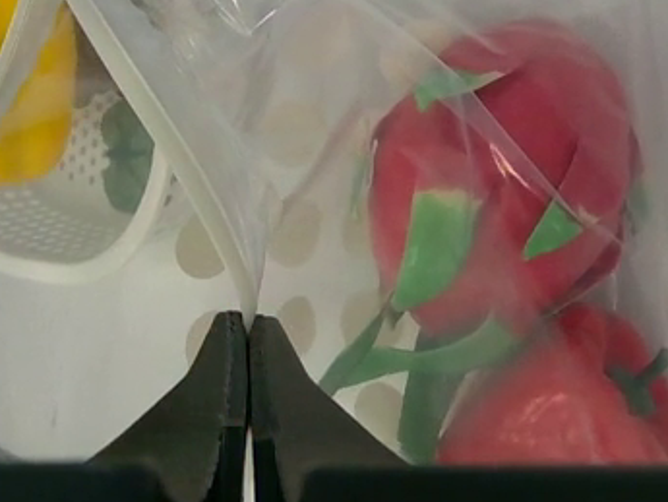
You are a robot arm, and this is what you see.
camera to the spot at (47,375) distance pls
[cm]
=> About 51.7 cm
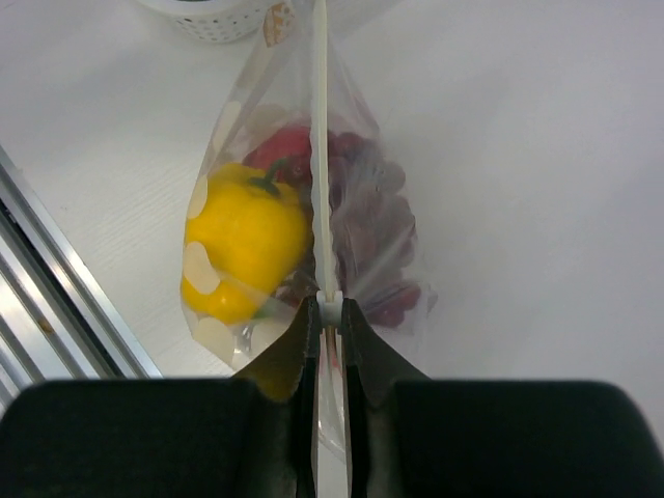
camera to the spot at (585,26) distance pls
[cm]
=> About 41.5 cm
